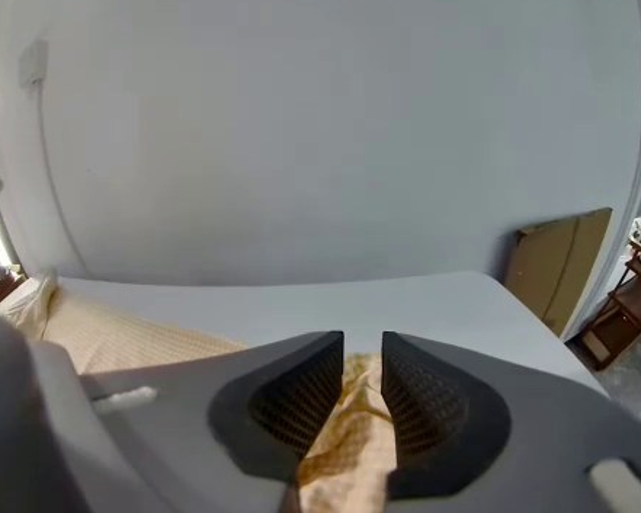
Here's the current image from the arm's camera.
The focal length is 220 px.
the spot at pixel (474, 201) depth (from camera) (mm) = 371
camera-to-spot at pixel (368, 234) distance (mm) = 405
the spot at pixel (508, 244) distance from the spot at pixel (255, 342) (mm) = 580
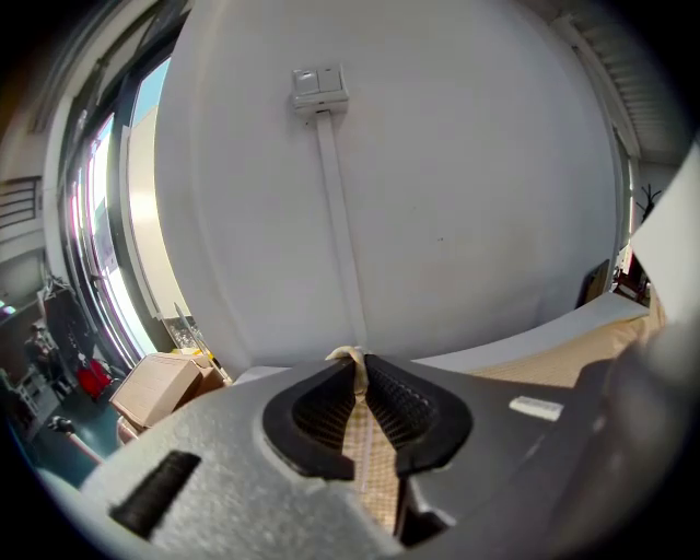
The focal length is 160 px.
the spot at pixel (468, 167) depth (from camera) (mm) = 239
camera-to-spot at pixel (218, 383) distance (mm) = 305
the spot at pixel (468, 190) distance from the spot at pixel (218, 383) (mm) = 712
